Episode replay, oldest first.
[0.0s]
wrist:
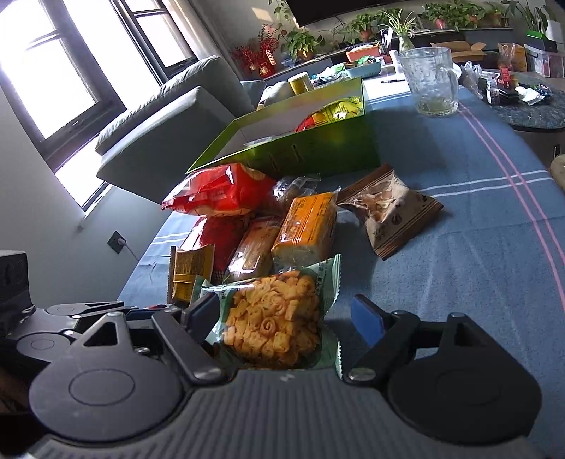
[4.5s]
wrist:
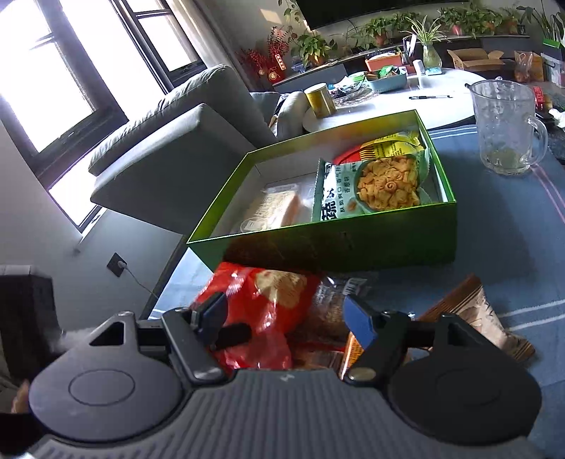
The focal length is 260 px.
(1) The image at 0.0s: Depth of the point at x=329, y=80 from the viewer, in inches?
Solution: around 40 inches
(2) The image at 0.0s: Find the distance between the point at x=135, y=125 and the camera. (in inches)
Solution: around 27 inches
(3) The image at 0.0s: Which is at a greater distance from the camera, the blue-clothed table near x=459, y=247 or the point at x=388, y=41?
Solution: the point at x=388, y=41
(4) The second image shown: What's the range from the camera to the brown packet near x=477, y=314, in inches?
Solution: around 6 inches
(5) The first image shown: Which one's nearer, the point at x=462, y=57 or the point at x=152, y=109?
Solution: the point at x=152, y=109
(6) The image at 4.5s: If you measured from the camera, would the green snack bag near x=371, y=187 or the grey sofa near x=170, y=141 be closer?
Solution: the green snack bag
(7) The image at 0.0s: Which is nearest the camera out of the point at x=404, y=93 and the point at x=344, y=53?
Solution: the point at x=404, y=93
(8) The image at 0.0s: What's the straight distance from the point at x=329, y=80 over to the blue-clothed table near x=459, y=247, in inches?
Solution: around 43 inches
